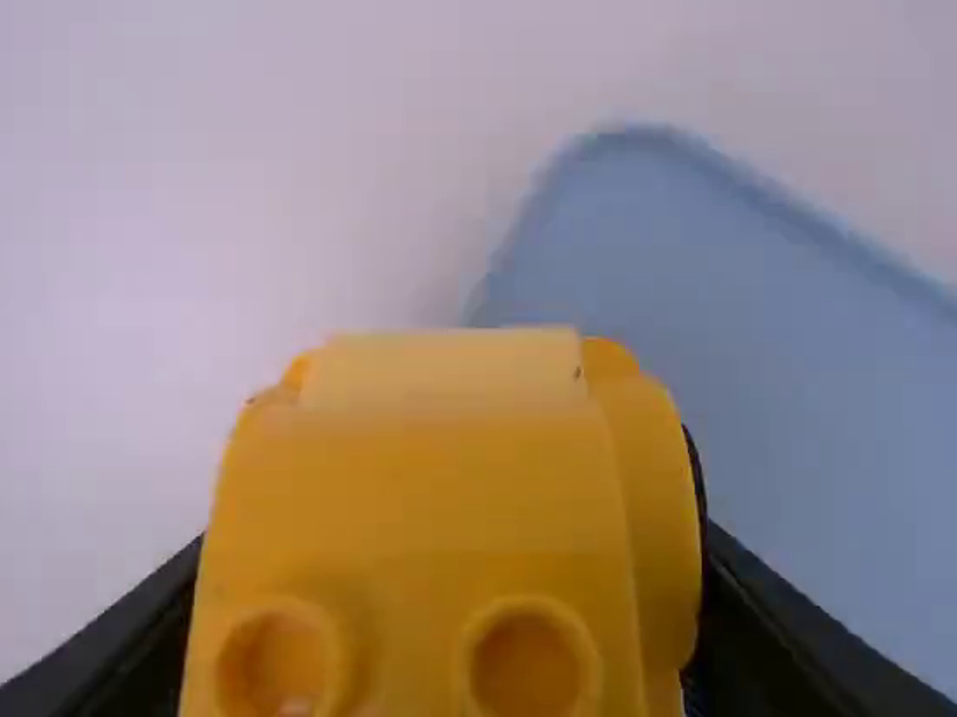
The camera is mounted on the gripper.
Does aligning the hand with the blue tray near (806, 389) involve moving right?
yes
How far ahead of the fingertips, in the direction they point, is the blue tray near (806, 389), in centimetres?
10.4 cm
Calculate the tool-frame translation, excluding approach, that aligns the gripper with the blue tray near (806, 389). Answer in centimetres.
right: 10.3 cm, down: 3.9 cm
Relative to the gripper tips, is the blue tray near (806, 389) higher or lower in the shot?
higher
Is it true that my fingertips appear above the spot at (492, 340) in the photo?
no
